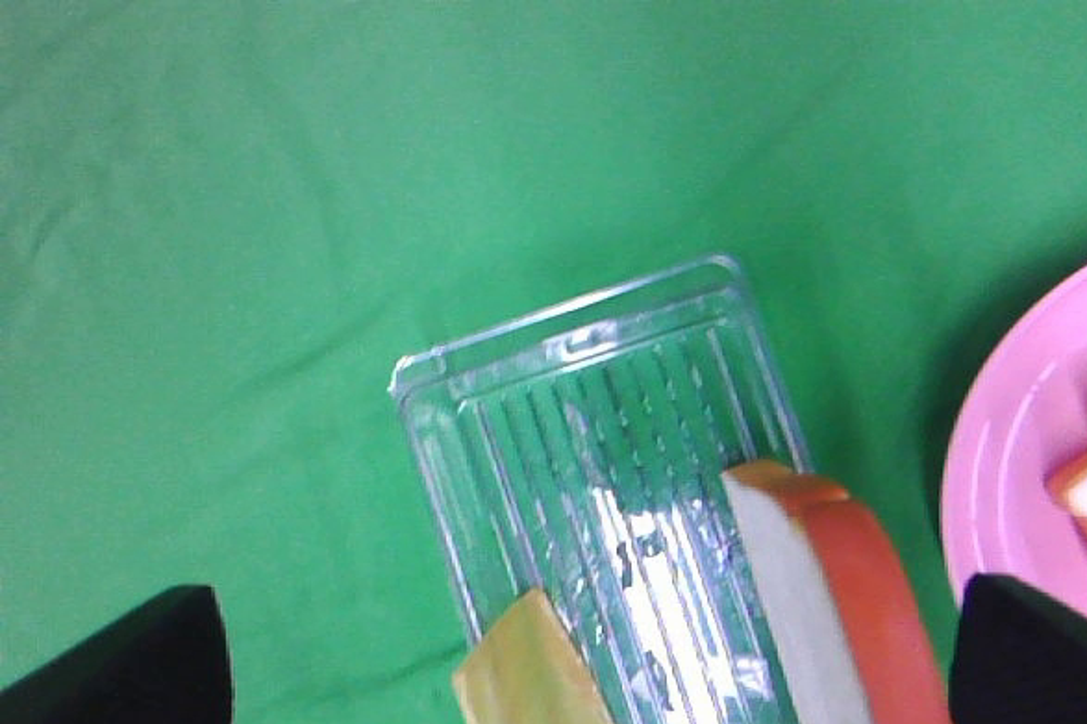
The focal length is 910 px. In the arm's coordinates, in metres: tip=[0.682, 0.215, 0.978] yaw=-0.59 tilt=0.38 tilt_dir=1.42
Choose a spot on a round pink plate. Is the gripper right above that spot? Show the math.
Round pink plate: pixel (1039, 397)
Where the gripper would land: (677, 472)
Error right in the image ≈ 0.130 m
Error up in the image ≈ 0.033 m
Image right, in the arm's axes = (cos(yaw), sin(yaw)) = (cos(-0.59), sin(-0.59)) = (0.831, -0.556)
Image up, in the arm's axes = (-sin(yaw), cos(yaw)) = (0.556, 0.831)
Move = error right * image right + error up * image up = 0.130 * (0.831, -0.556) + 0.033 * (0.556, 0.831) = (0.126, -0.045) m
Goal = tip + move = (0.682, 0.215) + (0.126, -0.045) = (0.808, 0.170) m
Distance to move = sqrt(0.126^2 + (-0.045)^2) = 0.134 m
Lined up (within 0.02 m)? 0.134 >= 0.02, so no
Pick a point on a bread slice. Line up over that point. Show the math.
Bread slice: pixel (834, 587)
Where the gripper would land: (677, 472)
Error right in the image ≈ 0.045 m
Error up in the image ≈ -0.015 m
Image right, in the arm's axes = (cos(yaw), sin(yaw)) = (cos(-0.59), sin(-0.59)) = (0.831, -0.556)
Image up, in the arm's axes = (-sin(yaw), cos(yaw)) = (0.556, 0.831)
Move = error right * image right + error up * image up = 0.045 * (0.831, -0.556) + (-0.015) * (0.556, 0.831) = (0.029, -0.037) m
Goal = tip + move = (0.682, 0.215) + (0.029, -0.037) = (0.711, 0.178) m
Distance to move = sqrt(0.029^2 + (-0.037)^2) = 0.047 m
Lined up already (within 0.02 m)? 0.047 >= 0.02, so no
